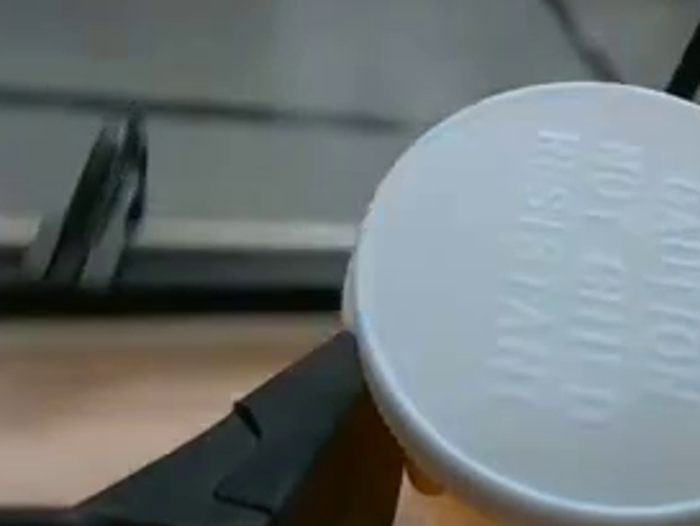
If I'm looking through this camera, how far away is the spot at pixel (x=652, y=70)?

approx. 86.4 in

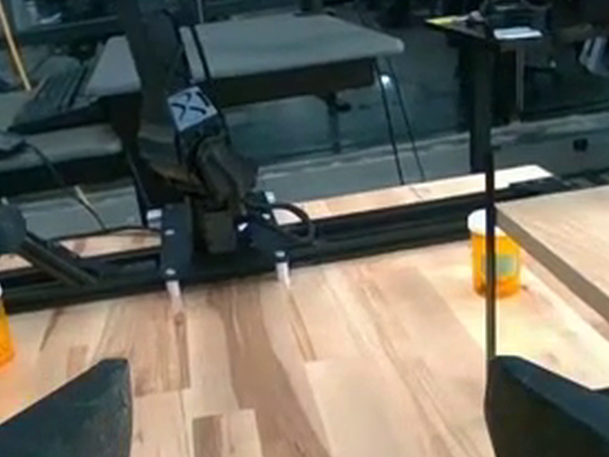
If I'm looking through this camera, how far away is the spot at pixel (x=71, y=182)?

approx. 38.6 in

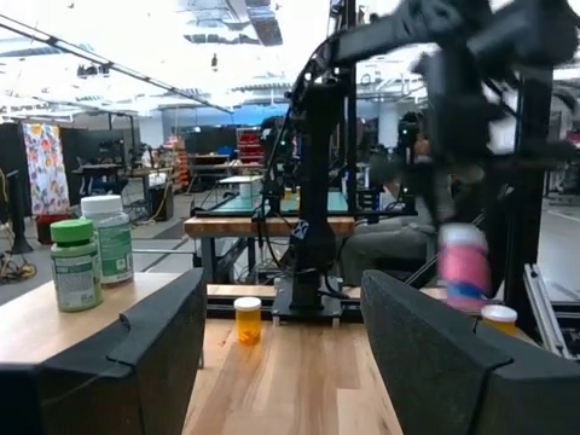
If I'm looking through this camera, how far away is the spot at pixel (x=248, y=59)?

approx. 205.7 in

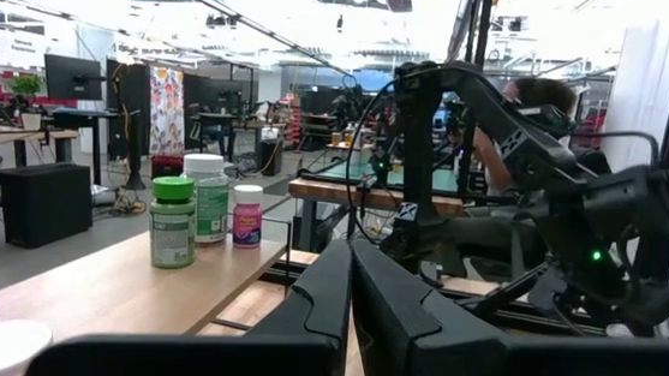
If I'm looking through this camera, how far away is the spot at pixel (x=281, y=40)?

approx. 194.1 in

